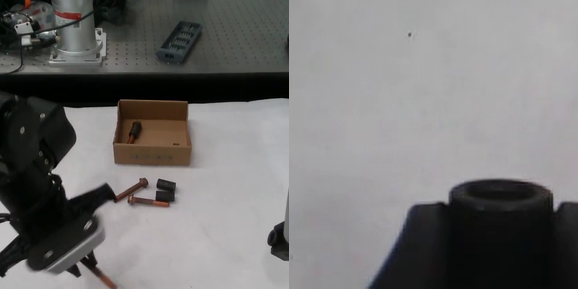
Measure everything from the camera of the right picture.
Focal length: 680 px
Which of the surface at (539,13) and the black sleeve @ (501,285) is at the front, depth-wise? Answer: The black sleeve @ (501,285).
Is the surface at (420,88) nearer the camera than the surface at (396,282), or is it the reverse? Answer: The surface at (396,282).
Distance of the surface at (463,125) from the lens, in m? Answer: 0.313 meters.
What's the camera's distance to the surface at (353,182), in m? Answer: 0.301 meters.
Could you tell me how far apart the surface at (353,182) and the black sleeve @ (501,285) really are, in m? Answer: 0.196 meters.
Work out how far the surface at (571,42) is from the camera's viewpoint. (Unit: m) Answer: 0.327 meters.
